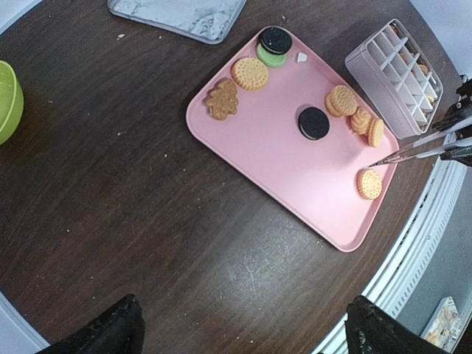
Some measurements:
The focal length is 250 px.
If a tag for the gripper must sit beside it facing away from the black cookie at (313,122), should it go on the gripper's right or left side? Left
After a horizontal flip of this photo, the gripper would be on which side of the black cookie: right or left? Right
